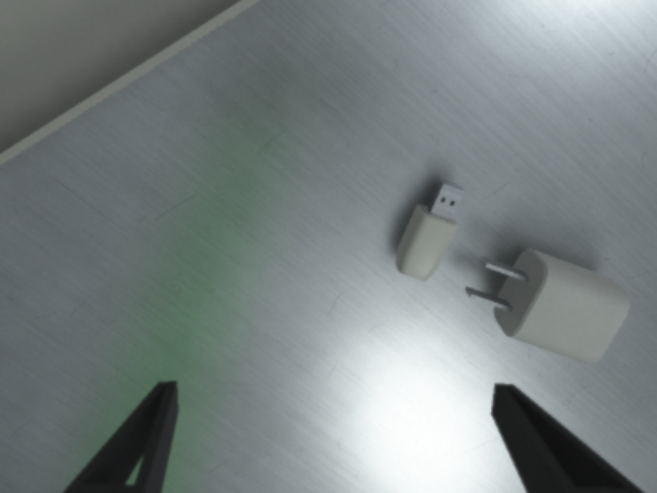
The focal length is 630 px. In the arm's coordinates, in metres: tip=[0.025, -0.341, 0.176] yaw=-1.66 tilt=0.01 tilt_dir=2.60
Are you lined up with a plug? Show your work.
Plug: at (429, 232)
Spot straight below the gripper: (304, 177)
Gap right in the picture ≈ 0.044 m
Gap up in the picture ≈ -0.016 m
Picture right, in the arm's axes = (cos(yaw), sin(yaw)) = (cos(-1.66), sin(-1.66)) = (-0.089, -0.996)
Picture up, in the arm's axes = (-sin(yaw), cos(yaw)) = (0.996, -0.089)
Move = gap right * picture right + gap up * picture up = 0.044 * (-0.089, -0.996) + (-0.016) * (0.996, -0.089) = (-0.020, -0.042) m
New position = tip + move = (0.025, -0.341) + (-0.020, -0.042) = (0.005, -0.383) m
Distance to move = sqrt((-0.020)^2 + (-0.042)^2) = 0.047 m
Lined up (within 0.02 m)? 0.047 >= 0.02, so no
